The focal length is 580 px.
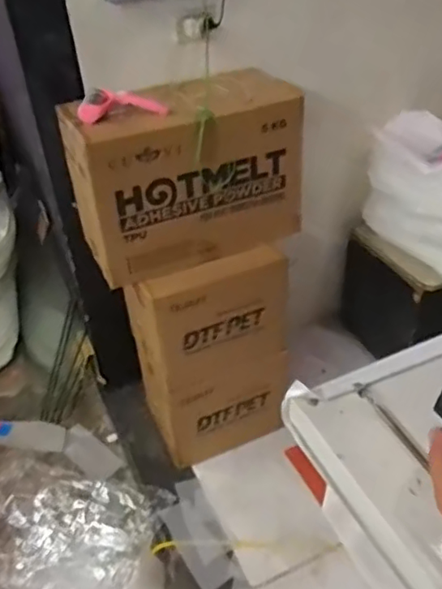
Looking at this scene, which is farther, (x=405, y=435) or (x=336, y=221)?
(x=336, y=221)

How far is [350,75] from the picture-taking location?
176.1cm

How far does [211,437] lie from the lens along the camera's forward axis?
5.639ft

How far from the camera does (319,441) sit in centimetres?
67.6

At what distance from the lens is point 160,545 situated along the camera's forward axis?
156.0 centimetres

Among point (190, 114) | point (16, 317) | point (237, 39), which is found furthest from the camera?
point (16, 317)

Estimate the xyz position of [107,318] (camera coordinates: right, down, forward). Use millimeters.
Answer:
(-363, 76, 1863)

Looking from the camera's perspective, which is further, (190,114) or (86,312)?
(86,312)

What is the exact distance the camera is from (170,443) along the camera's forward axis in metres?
1.71

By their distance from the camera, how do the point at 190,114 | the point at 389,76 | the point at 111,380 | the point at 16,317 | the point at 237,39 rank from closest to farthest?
the point at 190,114
the point at 237,39
the point at 389,76
the point at 111,380
the point at 16,317

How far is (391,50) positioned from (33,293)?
4.931ft

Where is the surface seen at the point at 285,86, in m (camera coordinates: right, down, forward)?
(0.149, -0.483, 1.320)

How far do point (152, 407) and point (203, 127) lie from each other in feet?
2.89

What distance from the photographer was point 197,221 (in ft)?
4.65

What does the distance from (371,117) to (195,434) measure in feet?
3.76

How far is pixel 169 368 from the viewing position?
1.55 meters

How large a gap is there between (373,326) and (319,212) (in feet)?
1.48

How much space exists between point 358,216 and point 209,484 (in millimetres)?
1008

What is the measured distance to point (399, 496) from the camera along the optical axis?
61.9cm

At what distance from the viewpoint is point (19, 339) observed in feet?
7.33

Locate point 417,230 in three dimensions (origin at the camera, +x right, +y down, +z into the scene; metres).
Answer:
(0.584, -0.189, 1.704)

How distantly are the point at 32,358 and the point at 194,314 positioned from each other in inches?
38.61

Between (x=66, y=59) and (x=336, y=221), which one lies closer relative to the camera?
(x=66, y=59)
